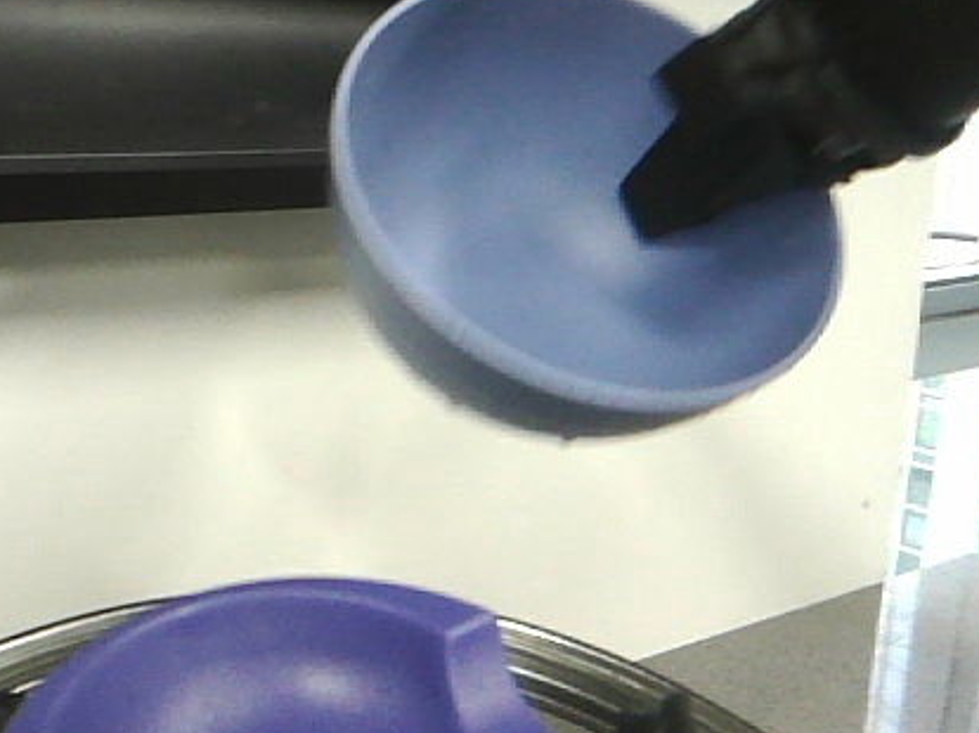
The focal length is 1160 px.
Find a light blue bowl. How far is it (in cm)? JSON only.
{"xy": [502, 102], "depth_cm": 35.6}
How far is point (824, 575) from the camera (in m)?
0.807
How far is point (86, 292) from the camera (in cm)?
48.7
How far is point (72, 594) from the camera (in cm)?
51.9
